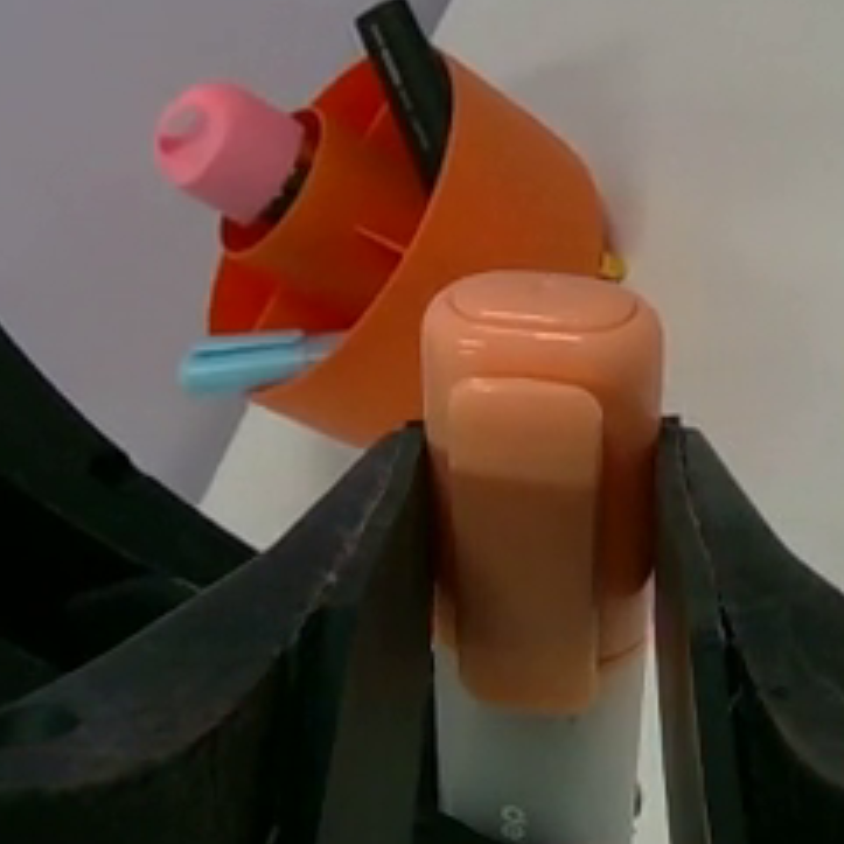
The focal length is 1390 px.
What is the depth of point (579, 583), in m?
0.14
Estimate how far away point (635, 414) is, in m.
0.13
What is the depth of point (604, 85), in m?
0.58
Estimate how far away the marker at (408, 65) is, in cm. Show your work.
True size ≈ 5.7 cm
Edge pixels: (381, 3), (444, 147)
Size in pixels = √((444 − 381)² + (147 − 3)²) = 157 px
Distance from the camera = focal length × true size ÷ size in pixels = 1390 × 5.7 ÷ 157 = 50.5 cm
